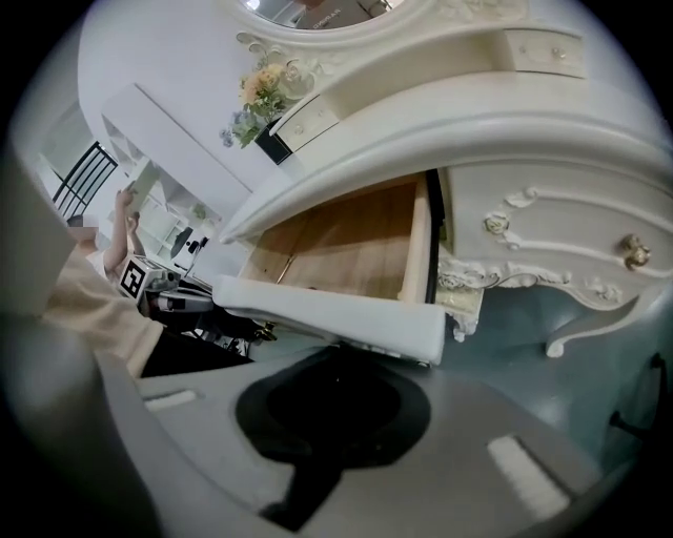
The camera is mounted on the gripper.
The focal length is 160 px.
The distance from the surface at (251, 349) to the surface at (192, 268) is 95.0 cm.
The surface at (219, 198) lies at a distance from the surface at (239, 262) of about 42.2 cm.
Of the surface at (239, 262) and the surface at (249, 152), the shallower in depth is the surface at (249, 152).
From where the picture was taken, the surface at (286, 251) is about 35.2 cm away.
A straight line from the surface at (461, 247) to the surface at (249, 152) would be 92.1 cm long.
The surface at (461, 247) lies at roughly 14.7 cm from the camera.
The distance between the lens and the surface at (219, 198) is 80.2 cm.
